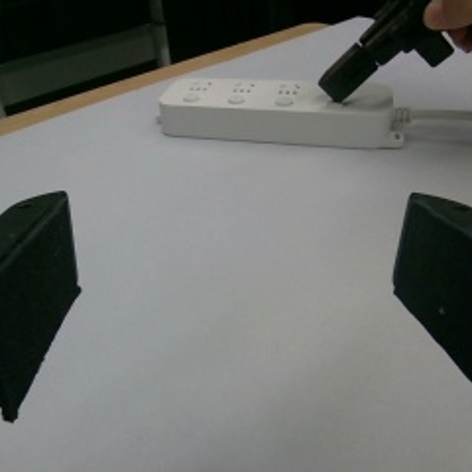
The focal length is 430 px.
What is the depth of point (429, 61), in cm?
31.4
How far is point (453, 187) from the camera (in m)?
0.306
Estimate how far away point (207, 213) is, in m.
0.310
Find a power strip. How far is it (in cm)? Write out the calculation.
Position in the image: (284, 113)
Edges: (159, 109), (391, 116)
Size in pixels = √((391 − 159)² + (116 − 109)²) = 232 px
Actual size ≈ 19.9 cm
Distance = focal length × actual size / size in pixels = 430 × 19.9 / 232 = 36.9 cm
